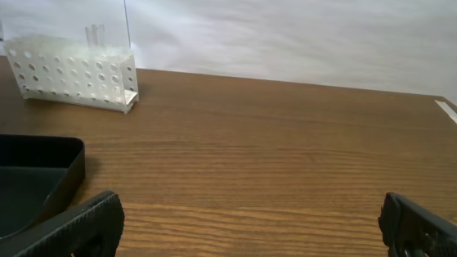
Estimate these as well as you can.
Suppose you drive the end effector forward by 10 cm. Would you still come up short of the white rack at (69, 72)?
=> yes
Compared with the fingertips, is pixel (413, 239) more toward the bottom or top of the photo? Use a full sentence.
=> Pixel (413, 239) is closer to the bottom edge than the fingertips.
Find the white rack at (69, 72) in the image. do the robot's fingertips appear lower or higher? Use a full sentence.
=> The robot's fingertips are lower in the image.
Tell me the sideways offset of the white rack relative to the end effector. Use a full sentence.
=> Measured sideways from the fingers, the position of the white rack is 30.5 cm to the left.
